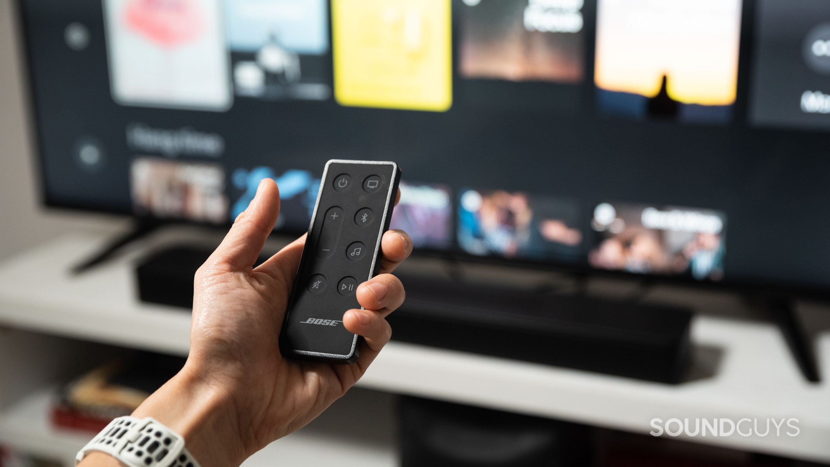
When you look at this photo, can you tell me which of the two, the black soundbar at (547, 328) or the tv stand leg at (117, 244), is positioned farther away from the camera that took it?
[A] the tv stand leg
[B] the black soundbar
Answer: A
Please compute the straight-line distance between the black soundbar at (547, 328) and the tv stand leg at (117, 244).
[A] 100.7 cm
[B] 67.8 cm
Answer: B
